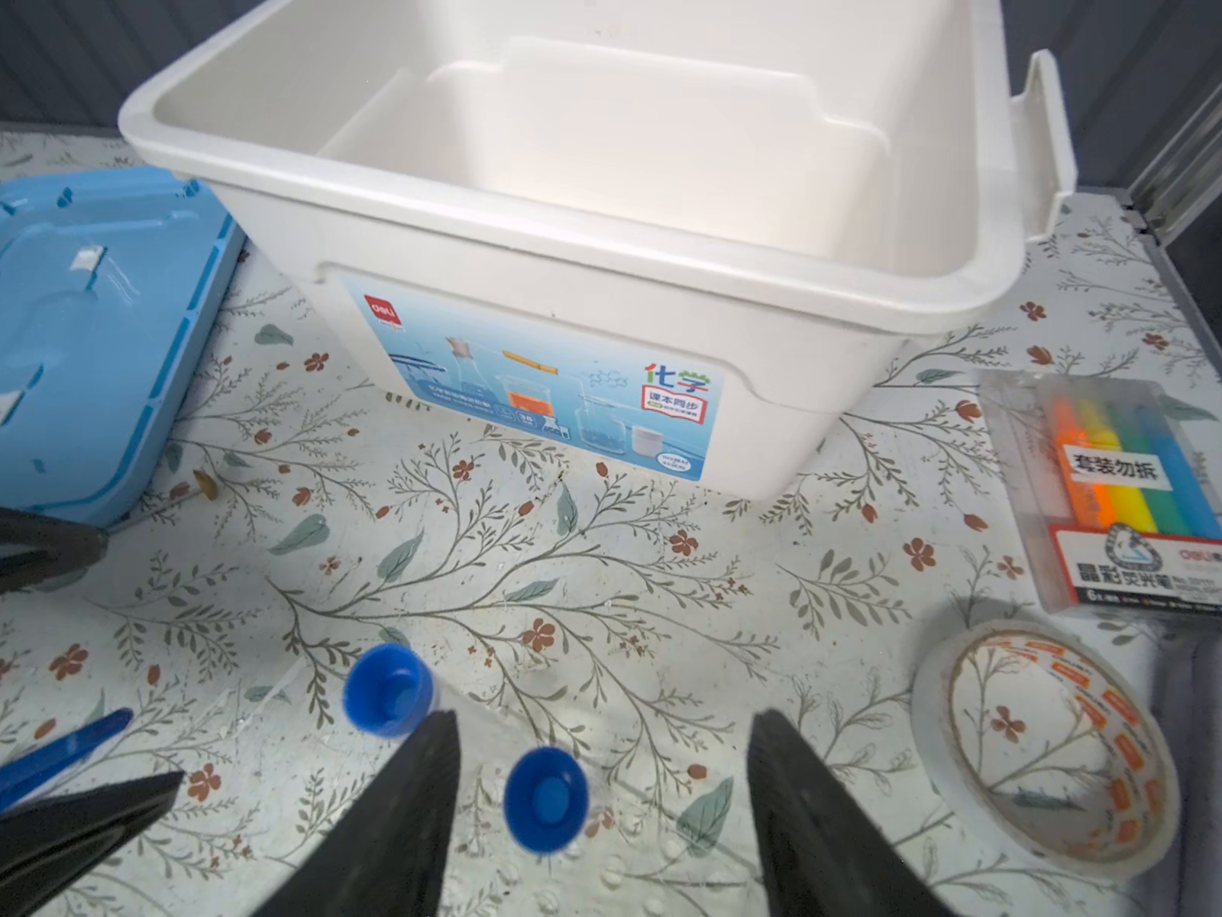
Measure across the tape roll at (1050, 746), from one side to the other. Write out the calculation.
Physical size ~ 9.1 cm
Opposite edges: (962, 816), (1132, 692)
Size in pixels = sqrt((1132 - 962)**2 + (816 - 692)**2) = 210 px
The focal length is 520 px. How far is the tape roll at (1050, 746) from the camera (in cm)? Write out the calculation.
Distance = focal length * physical size / size in pixels = 520 * 9.1 / 210 = 22.5 cm
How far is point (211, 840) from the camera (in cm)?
22.6
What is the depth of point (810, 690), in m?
0.25
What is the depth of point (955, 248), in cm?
16.1
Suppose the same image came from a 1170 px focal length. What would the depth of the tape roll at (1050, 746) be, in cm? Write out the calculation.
Distance = focal length * physical size / size in pixels = 1170 * 9.1 / 210 = 50.7 cm
